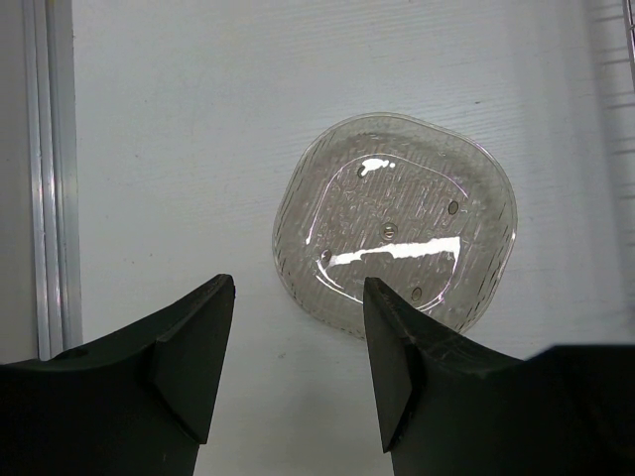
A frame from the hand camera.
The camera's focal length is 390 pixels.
How far is the surface at [236, 202] from where the picture was taken (millimeters)?
284 millimeters from the camera.
How distant is the aluminium rail at [45, 178] from the surface at [309, 241] (millimeters)?
Somewhere around 242 millimeters.
What's the length of the vector from the surface at [20, 324] to the surface at [501, 327] (millimeters)?
It comes to 379 millimeters.
How far is the surface at [67, 138] to the surface at [236, 202] (millimeters)?
It's about 167 millimeters.
Report the point-to-point distance between the surface at [336, 403] and the surface at [302, 116]. In millimeters, please.
I get 202 millimeters.
Report the depth value at the surface at [67, 138]. In millimeters, please.
Roughly 326 millimeters.
Who's closer to the camera, the surface at [20, 324] or the surface at [302, 116]?
The surface at [302, 116].
Determine whether the surface at [501, 327] is positioned at a distance of less than 500 millimeters from the camera.
Yes.
